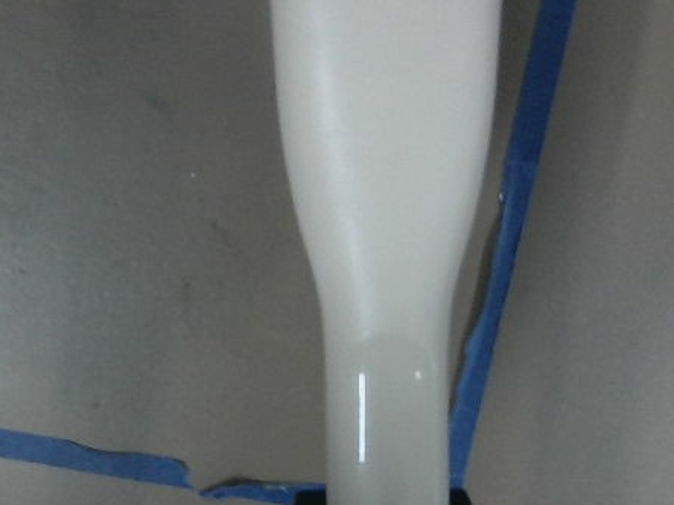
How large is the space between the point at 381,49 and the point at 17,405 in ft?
0.561

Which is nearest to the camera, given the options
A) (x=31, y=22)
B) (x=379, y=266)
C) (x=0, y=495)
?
(x=379, y=266)

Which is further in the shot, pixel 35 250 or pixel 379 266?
pixel 35 250

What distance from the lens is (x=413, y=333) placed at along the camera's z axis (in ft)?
0.407

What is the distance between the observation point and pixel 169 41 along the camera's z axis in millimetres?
201

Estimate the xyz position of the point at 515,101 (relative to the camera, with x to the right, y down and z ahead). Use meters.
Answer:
(0.051, -0.044, 0.204)

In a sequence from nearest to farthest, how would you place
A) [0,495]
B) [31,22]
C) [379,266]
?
[379,266] < [31,22] < [0,495]

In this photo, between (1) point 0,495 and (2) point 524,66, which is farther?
(1) point 0,495

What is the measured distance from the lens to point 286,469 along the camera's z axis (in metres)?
0.227

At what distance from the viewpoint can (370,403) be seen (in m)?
0.124

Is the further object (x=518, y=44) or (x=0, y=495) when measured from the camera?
(x=0, y=495)

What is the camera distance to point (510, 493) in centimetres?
22.8

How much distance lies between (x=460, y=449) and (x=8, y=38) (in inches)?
7.22

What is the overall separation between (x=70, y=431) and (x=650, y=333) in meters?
0.186

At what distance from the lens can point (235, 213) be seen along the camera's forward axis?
0.211 meters

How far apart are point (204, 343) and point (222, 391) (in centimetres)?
1.7

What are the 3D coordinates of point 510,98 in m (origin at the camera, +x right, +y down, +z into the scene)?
(0.050, -0.044, 0.204)

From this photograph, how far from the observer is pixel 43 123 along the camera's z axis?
20.5cm

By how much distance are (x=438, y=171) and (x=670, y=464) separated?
16.2 centimetres

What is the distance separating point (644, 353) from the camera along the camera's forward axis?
220 millimetres

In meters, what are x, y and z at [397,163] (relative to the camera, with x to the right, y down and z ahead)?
(0.010, -0.015, 0.122)

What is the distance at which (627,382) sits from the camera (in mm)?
221
